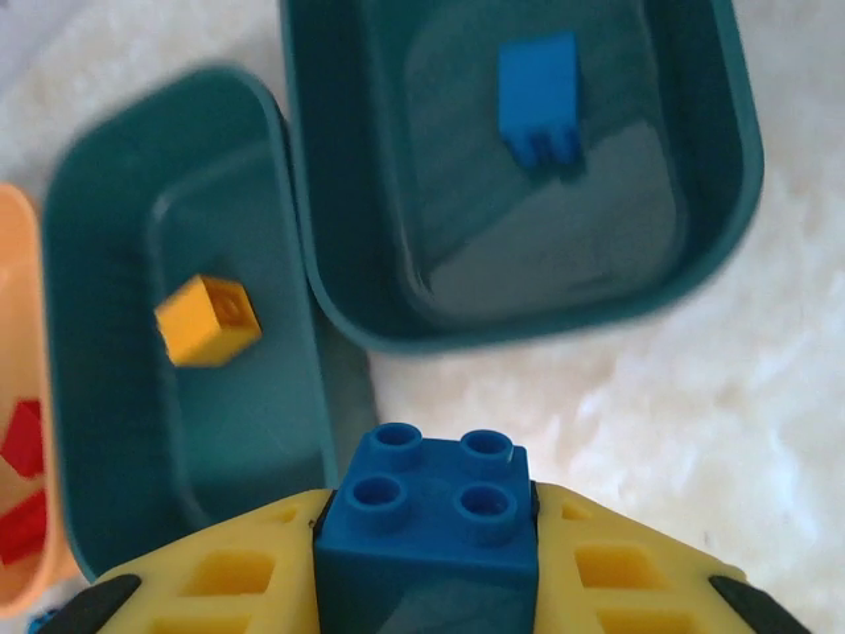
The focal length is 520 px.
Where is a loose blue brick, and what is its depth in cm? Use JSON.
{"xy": [540, 99], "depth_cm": 21.3}
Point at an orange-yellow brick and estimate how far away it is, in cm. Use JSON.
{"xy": [206, 321], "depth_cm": 27.2}
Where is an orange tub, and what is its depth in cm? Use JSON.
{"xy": [16, 264], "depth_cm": 37.9}
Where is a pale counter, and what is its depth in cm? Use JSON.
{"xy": [753, 437], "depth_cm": 20.5}
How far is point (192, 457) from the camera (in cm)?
30.9
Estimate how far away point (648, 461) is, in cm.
21.8
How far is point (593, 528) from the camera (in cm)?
7.4
